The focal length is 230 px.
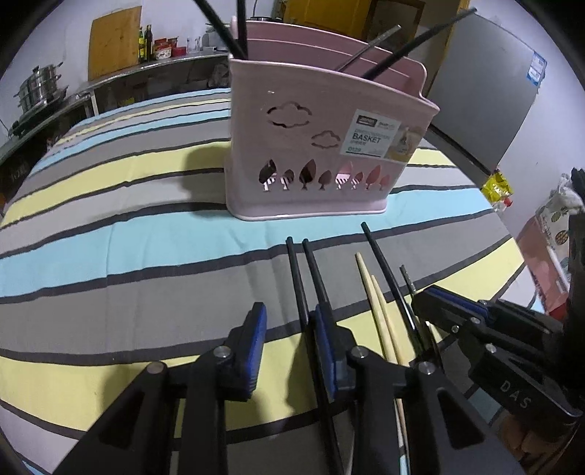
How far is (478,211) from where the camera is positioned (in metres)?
0.231

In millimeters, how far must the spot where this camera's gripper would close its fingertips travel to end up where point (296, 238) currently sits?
51

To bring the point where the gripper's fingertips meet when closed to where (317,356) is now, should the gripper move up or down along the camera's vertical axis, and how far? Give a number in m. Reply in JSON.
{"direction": "down", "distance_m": 0.023}

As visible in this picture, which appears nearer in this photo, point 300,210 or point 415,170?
point 300,210

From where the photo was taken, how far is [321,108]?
0.342ft

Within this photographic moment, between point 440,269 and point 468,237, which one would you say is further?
point 468,237

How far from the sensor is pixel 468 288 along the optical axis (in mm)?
158

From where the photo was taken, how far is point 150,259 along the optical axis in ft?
0.416

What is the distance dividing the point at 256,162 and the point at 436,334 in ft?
0.563

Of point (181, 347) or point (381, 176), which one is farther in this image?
point (381, 176)

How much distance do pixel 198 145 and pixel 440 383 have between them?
0.866 feet

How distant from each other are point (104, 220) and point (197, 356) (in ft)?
0.439

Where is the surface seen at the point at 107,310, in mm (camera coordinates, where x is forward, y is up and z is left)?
(102, -37, 112)

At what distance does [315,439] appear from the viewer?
8.6 cm

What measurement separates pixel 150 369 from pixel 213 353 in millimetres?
26

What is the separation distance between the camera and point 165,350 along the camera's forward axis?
99 millimetres

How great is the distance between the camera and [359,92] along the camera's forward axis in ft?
0.318

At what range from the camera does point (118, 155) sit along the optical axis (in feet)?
0.600

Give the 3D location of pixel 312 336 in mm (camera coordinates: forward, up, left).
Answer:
(120, -48, -13)

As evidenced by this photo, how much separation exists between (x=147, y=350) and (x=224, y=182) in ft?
0.465

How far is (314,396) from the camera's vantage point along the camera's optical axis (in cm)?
10.0

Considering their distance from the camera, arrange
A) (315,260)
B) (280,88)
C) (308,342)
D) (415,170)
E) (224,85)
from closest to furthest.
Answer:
(280,88)
(308,342)
(315,260)
(415,170)
(224,85)

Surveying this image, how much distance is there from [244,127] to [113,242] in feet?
0.399

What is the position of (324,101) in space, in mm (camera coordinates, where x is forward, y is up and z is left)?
(101, 80, -19)

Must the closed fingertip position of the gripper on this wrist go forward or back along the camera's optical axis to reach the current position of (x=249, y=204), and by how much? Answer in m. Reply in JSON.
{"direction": "forward", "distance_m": 0.024}

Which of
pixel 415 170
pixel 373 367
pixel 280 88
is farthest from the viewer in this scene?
pixel 415 170

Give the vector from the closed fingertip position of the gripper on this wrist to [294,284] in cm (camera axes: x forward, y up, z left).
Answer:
(0.6, 1.5, -0.4)
